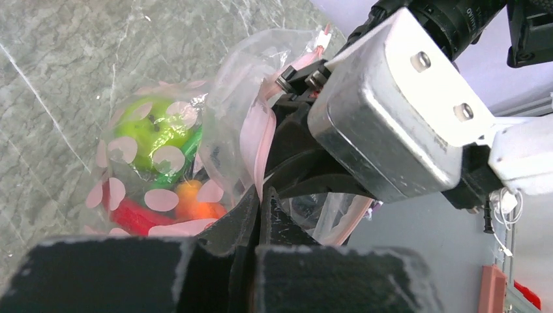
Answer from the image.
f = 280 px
<question>Which would the camera see as farther away: pixel column 20, row 274 or pixel column 462, row 237?</question>
<answer>pixel column 462, row 237</answer>
<question>Estimate the distance from the camera to pixel column 106, row 67. [millimeters] Leave out the unit.</question>
<answer>328</answer>
<question>Which is at a greater distance from the camera, pixel column 30, row 180 or pixel column 441, row 166?</question>
<answer>pixel column 30, row 180</answer>
<question>What depth would a depth sensor at the camera report for pixel column 150, row 139, in millimeters? Leave out the unit.</question>
<answer>257</answer>
<question>what is distance of pixel column 546, row 179 to the camera
[millimeters] Leave out the unit.</question>
<answer>73</answer>
<question>How far are pixel column 30, row 180 and pixel column 150, row 139 from each other, in millimeters? Leave out the unit.</question>
<answer>131</answer>
